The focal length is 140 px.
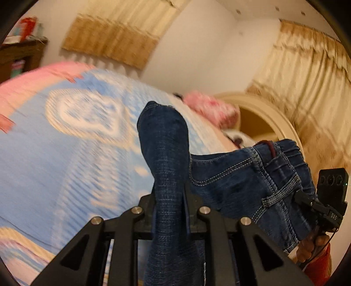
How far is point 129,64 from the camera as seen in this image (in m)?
1.673

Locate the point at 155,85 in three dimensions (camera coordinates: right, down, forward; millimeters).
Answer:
(-269, -1107, 2089)

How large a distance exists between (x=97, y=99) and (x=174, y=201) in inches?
21.08

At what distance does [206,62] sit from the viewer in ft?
6.578

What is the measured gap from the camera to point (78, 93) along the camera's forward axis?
41.5cm

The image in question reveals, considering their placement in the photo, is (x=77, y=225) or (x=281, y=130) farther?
(x=281, y=130)

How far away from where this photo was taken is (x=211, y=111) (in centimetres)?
122.6

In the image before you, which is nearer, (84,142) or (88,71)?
(84,142)

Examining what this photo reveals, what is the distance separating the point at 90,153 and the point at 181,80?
7.508ft

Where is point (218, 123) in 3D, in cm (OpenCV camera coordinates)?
(43.5, -25.0, 117.0)

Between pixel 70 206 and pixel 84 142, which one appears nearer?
pixel 70 206

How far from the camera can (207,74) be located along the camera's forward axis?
6.686 ft

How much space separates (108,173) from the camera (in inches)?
9.42

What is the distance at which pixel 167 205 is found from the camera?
96mm

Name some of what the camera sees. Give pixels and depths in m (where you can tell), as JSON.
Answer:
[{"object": "pink pillow", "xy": [211, 107], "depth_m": 1.242}, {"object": "dark blue jeans", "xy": [231, 176]}, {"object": "light blue dotted blanket", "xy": [54, 158]}, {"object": "cream headboard", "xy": [269, 118], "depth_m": 1.070}]

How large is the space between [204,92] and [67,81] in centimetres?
200.7

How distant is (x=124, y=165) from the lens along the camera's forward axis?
280mm

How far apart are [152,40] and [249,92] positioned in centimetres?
156.3
